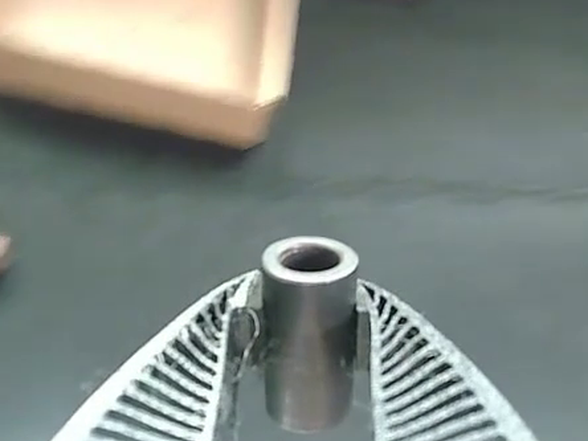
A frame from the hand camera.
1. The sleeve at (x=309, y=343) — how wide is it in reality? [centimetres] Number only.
1.9
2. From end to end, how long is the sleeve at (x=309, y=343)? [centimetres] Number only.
4.2
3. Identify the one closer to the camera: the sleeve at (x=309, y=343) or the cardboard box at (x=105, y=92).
sleeve
